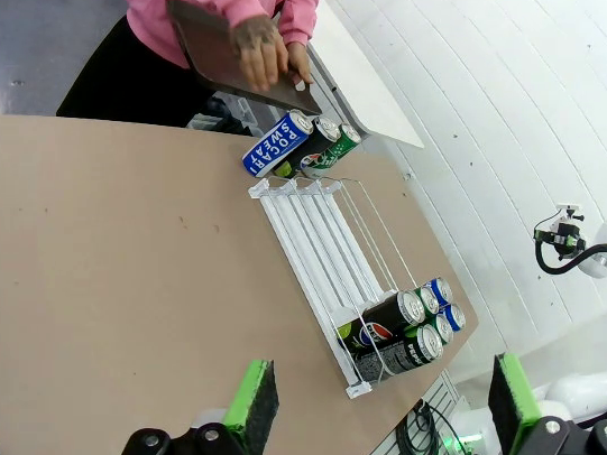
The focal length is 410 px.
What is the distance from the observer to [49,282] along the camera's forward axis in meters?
0.367

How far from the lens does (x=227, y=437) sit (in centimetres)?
9.3

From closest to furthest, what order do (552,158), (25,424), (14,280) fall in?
(25,424) < (14,280) < (552,158)

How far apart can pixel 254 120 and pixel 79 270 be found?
2062 millimetres

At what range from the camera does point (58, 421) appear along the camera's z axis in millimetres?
302

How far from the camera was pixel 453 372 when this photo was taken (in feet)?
6.780

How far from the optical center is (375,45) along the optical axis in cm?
226.7

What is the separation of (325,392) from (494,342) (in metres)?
1.697

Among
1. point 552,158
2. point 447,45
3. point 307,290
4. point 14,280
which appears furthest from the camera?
point 447,45

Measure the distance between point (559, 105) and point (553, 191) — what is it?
0.429m

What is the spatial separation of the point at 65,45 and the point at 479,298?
2.545 m

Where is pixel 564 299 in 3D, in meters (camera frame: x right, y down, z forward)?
(1.260, 0.345, 1.656)

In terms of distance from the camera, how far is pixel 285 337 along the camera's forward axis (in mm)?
566

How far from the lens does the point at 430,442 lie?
2.917 feet

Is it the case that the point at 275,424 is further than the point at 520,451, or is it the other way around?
the point at 275,424

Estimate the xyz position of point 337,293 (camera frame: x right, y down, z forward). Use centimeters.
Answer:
(5.8, 11.3, 69.1)

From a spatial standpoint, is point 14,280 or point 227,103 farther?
point 227,103

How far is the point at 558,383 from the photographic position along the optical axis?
778 millimetres

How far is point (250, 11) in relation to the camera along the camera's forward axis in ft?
2.269

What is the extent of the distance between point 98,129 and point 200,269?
0.807 feet

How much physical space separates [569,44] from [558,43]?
0.061 meters

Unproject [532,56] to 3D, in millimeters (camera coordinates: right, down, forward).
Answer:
(1157, -887, 1717)

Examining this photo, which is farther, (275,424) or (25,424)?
(275,424)
